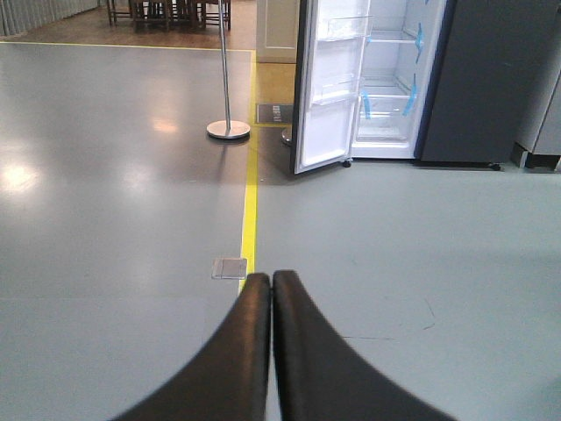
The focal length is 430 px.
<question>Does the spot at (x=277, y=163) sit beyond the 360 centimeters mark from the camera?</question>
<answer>nope</answer>
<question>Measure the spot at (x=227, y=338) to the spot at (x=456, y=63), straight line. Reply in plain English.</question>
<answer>The distance is about 240 centimeters.</answer>
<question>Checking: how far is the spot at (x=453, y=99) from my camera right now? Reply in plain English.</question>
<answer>It's roughly 231 centimeters from the lens.</answer>
